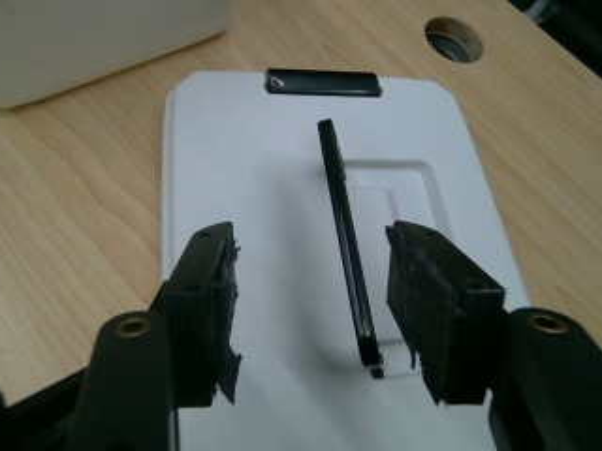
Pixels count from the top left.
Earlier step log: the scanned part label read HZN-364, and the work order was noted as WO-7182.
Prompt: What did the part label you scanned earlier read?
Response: The part label read HZN-364.

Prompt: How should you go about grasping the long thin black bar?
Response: Line up your jaws on either side of the bar and close them gently across its narrow width.

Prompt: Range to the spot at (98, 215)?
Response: 207 mm

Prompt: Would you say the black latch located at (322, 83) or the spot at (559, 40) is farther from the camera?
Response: The spot at (559, 40)

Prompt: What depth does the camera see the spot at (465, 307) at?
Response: 73 mm

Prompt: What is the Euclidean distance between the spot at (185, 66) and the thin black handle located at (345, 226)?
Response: 153 mm

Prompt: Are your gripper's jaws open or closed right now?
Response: Open

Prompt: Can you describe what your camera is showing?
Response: Two black gripper jaws are held over a white plastic panel with a long thin black bar on it, resting on a light wood-grain surface.

